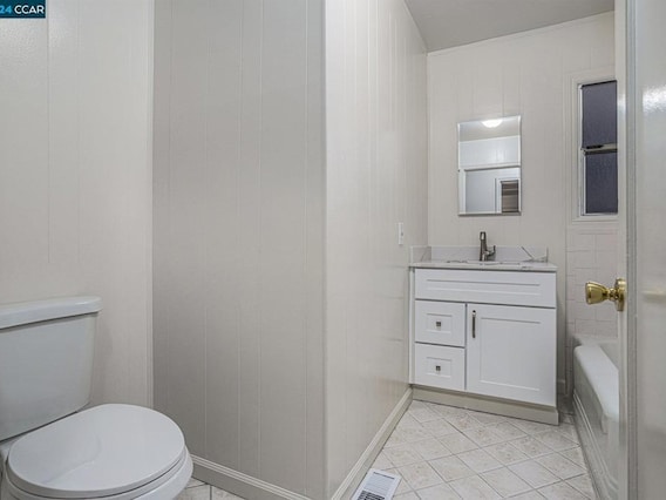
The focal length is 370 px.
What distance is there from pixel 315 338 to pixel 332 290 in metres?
0.18

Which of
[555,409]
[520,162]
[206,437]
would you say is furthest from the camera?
[520,162]

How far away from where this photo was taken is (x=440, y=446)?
181 cm

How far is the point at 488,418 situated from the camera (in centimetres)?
209

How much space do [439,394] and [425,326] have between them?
1.45ft

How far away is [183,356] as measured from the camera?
1.64 m

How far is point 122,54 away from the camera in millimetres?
1605

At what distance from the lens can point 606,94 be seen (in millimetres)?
2268

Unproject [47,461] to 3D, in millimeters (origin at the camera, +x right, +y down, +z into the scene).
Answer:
(-692, 514, 925)

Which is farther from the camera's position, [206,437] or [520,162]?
[520,162]

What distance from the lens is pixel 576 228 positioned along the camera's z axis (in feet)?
7.71

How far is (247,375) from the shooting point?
146cm

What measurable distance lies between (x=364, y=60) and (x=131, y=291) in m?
1.45

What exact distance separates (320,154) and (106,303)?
1.09 metres

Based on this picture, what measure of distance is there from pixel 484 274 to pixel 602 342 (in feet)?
2.70

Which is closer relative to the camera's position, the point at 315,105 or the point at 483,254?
the point at 315,105

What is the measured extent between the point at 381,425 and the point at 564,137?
7.01 ft

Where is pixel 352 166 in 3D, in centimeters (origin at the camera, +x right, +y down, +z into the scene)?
(8, -34, 151)

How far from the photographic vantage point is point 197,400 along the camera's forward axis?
1.59m

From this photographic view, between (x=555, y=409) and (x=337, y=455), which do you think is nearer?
(x=337, y=455)

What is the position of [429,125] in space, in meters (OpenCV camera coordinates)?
(0.73, -0.94, 2.77)

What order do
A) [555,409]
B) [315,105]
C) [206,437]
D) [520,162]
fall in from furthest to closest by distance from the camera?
[520,162] → [555,409] → [206,437] → [315,105]

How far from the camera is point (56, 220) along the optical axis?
1398 millimetres
